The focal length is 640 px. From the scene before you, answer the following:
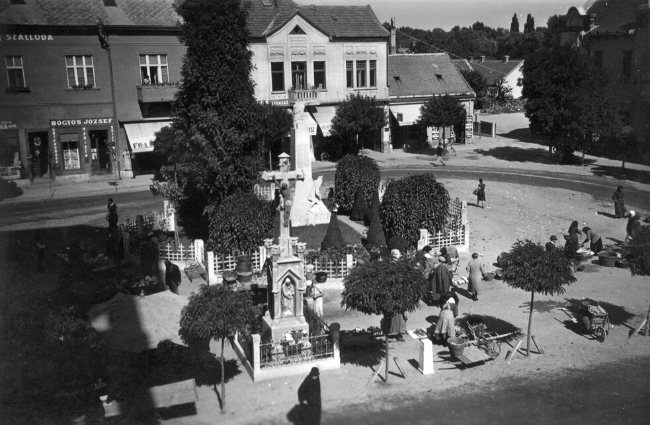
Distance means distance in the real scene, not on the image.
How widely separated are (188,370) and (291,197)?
4.98 metres

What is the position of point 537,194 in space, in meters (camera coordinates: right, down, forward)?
(10.74, -0.90, 32.16)

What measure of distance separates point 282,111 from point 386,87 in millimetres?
10098

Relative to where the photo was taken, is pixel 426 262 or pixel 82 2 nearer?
pixel 426 262

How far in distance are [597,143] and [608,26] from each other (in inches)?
342

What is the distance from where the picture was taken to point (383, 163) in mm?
40969

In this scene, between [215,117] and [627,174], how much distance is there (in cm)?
2454

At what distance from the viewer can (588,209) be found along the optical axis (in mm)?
29391

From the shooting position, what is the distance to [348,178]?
90.2 ft

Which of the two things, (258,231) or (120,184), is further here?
(120,184)

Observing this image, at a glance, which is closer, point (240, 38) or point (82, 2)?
point (240, 38)

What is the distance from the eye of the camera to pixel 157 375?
13961 mm

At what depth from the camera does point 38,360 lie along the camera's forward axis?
13875mm

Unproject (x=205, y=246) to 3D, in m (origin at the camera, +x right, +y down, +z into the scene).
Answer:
(-4.55, 1.28, 24.22)

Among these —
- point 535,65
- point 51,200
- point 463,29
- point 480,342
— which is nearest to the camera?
point 480,342

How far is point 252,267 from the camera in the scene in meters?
21.4

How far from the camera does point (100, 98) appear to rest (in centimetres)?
3572

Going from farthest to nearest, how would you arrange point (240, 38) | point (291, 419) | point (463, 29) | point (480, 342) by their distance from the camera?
point (463, 29), point (240, 38), point (480, 342), point (291, 419)

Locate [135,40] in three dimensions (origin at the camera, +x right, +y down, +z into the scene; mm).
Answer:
(-10997, -9997, 37062)

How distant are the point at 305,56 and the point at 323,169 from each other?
8393 millimetres

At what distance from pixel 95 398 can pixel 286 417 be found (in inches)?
160

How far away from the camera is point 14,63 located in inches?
1222

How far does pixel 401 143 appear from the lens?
4738 centimetres
